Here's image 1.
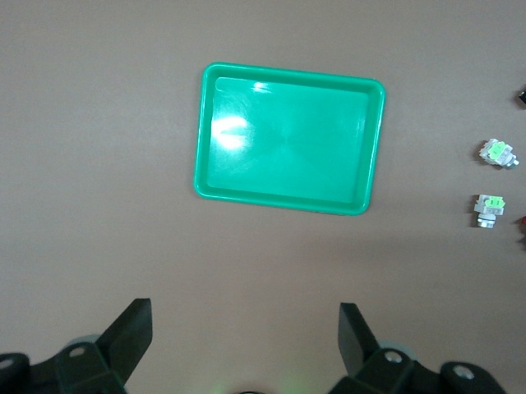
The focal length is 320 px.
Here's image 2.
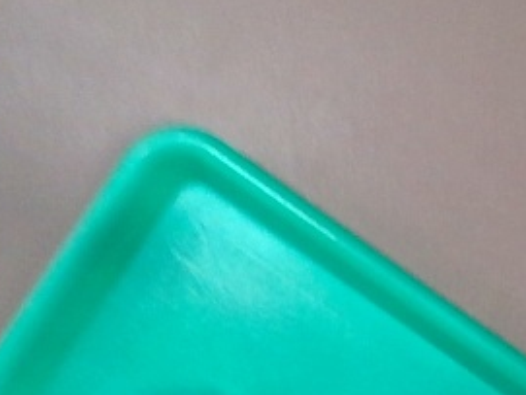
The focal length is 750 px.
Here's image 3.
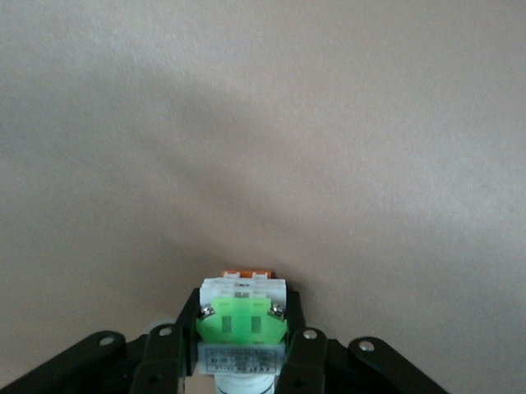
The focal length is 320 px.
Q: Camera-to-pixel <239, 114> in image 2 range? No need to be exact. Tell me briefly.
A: 14 inches or so.
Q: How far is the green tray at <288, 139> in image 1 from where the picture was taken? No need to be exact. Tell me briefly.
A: I'd estimate 24 inches.
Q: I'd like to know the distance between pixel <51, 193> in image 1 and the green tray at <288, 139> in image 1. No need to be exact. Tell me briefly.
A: My estimate is 19 inches.
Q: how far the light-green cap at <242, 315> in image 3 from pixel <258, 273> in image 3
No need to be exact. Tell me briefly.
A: approx 1 inch
